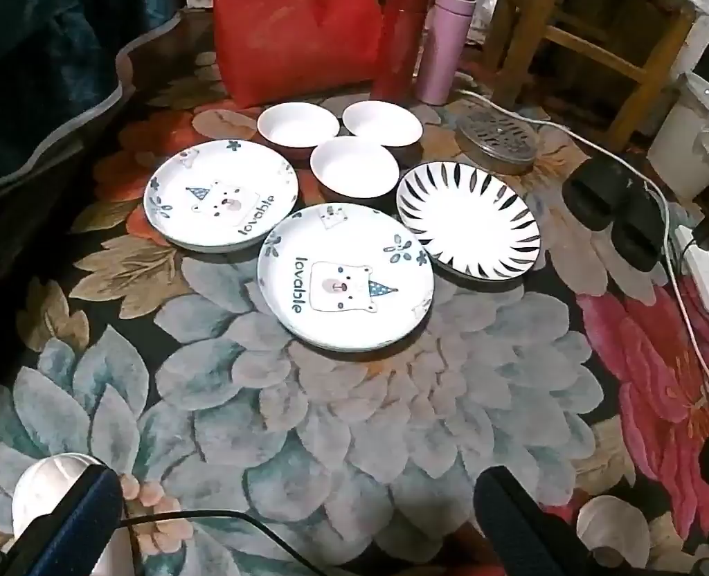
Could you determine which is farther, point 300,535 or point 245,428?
point 245,428

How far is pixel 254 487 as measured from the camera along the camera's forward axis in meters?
0.340

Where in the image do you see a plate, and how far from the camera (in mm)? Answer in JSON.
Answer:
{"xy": [345, 277], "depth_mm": 468}

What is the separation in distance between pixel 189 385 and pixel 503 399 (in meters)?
0.324

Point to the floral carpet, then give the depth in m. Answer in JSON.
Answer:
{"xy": [374, 414], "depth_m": 0.394}

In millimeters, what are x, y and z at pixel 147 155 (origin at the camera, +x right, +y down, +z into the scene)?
(-292, -202, 547)

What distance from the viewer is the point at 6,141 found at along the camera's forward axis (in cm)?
30.9

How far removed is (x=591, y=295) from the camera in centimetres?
53.3

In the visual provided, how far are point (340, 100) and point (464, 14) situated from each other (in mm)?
258

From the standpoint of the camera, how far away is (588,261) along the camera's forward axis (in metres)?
0.568

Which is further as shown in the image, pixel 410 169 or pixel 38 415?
pixel 410 169

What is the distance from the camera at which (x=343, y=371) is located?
1.362 feet

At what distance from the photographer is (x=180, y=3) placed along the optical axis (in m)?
0.866

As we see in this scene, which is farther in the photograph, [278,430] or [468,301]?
[468,301]

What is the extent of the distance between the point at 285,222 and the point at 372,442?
0.814 ft

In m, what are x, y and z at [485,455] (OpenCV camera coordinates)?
(0.134, 0.161, 0.389)

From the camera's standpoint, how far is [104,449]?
32.9 centimetres

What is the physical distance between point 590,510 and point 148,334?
19.75 inches

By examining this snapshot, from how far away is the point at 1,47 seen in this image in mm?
250
